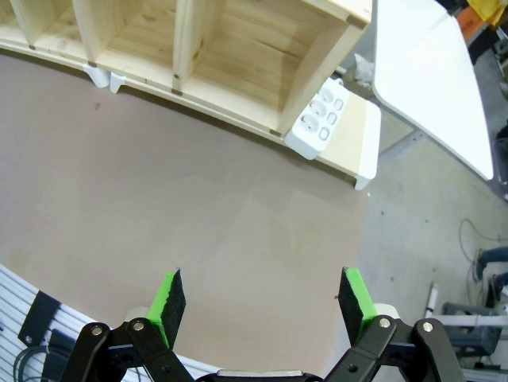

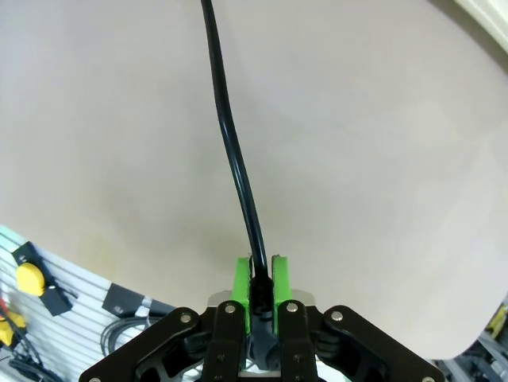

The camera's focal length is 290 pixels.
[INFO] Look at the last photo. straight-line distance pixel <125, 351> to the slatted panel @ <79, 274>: 43.9 centimetres
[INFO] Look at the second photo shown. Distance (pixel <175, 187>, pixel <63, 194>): 11.9 centimetres
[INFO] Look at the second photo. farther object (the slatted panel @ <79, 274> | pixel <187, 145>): the slatted panel @ <79, 274>
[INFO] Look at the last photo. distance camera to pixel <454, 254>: 29.6 centimetres
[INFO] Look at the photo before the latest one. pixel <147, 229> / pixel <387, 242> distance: 154.7 centimetres
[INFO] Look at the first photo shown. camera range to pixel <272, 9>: 44.5 centimetres
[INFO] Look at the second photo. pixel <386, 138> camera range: 25.0 centimetres
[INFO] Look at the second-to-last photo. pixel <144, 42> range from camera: 47.7 centimetres
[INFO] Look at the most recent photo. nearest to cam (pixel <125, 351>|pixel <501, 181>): pixel <125, 351>
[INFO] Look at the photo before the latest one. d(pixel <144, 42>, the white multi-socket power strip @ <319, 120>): 37.2 centimetres
